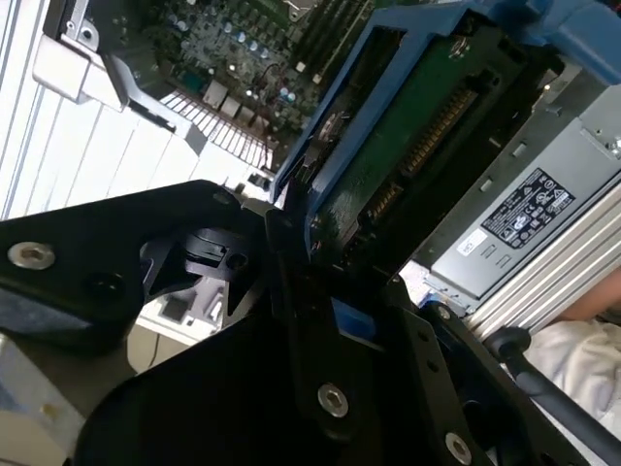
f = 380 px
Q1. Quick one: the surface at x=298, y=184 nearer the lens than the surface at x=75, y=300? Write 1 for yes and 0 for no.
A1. 0

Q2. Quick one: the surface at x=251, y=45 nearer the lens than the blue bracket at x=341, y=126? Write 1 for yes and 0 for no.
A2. 0

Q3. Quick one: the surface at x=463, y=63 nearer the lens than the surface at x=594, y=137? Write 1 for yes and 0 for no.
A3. 1

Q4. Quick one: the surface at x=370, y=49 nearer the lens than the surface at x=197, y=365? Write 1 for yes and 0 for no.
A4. 0

